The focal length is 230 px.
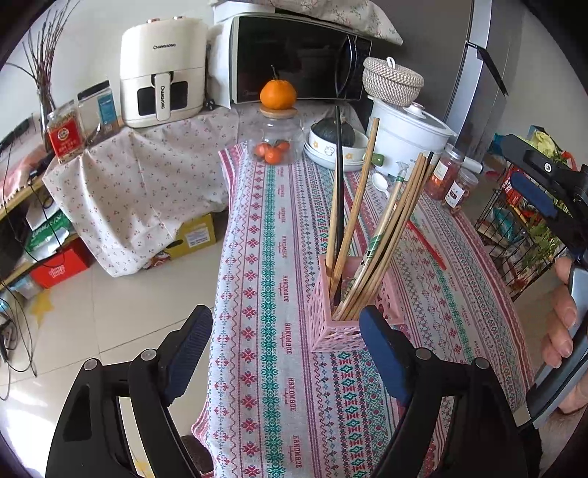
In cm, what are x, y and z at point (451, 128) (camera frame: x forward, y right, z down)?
(54.1, 56.7, -41.2)

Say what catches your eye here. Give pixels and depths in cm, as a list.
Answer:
- pink lattice holder [339, 323]: 17.7 cm
- worktop [279, 227]: 37.6 cm

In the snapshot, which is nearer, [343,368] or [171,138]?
[343,368]

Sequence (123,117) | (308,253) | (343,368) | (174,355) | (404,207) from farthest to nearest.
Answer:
(123,117) → (308,253) → (343,368) → (404,207) → (174,355)

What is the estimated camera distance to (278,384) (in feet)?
0.731

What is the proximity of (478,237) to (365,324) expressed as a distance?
566 mm

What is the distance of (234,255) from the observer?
33.6 cm

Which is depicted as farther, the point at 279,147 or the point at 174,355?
the point at 279,147

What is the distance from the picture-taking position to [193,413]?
43.4cm

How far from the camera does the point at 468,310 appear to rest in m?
0.299

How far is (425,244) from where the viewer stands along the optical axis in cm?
39.3

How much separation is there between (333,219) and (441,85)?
0.780m

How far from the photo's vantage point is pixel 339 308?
232mm

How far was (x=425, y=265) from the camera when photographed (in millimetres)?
360

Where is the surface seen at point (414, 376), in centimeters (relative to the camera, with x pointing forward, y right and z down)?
(6.4, 4.7, 4.7)

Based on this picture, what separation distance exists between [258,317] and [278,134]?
0.398 m

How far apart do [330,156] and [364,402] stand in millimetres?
473

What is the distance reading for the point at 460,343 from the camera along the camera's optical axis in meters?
0.257
